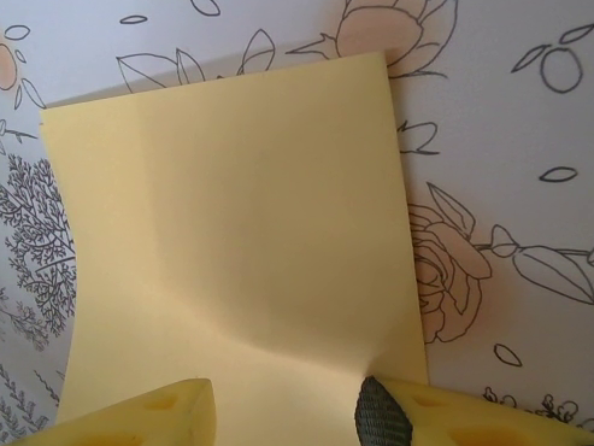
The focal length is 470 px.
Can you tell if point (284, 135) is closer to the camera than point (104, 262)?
Yes
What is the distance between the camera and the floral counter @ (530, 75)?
0.061 metres
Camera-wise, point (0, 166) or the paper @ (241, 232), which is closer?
The paper @ (241, 232)
